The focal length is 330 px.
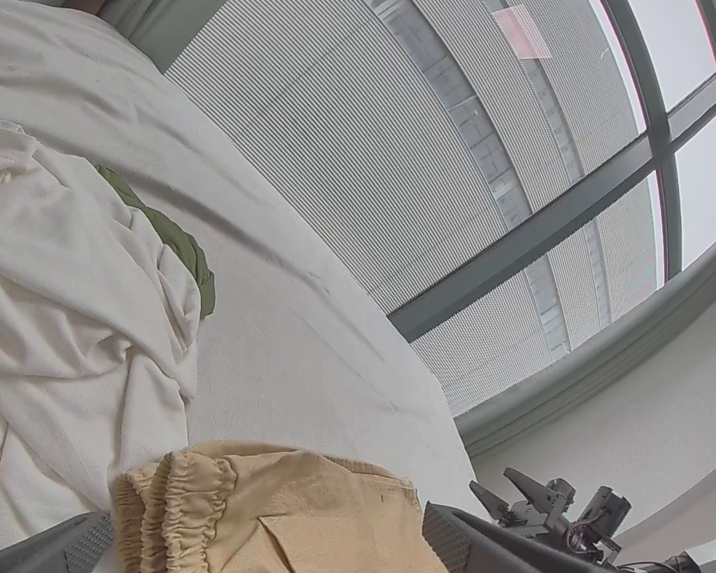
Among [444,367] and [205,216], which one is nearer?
[205,216]

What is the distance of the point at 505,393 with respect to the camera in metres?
1.739

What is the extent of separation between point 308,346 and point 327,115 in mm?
912

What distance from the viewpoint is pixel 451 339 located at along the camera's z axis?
61.94 inches

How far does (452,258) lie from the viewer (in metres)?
1.491

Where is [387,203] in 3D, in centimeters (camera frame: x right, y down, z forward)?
(11.7, -31.2, 129.3)

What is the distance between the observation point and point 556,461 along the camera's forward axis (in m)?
1.675

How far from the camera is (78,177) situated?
0.622 ft

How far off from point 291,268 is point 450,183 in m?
0.949

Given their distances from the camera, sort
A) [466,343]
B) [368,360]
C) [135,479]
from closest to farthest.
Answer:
1. [135,479]
2. [368,360]
3. [466,343]

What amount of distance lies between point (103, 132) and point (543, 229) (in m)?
1.530

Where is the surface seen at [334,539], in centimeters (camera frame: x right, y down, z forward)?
(-0.7, 17.0, 18.9)

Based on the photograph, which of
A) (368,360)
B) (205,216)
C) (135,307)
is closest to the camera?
(135,307)

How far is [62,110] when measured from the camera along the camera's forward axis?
0.258 metres

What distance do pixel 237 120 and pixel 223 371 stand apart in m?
1.011

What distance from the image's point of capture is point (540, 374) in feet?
5.603

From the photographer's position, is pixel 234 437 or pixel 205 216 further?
pixel 205 216

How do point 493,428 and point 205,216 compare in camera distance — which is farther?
point 493,428

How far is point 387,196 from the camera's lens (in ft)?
4.198

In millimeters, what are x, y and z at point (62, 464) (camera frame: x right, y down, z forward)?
(-110, 66, 82)

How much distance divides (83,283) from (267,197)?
742mm

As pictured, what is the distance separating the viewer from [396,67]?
1.072 meters

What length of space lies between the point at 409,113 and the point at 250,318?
106.8 cm
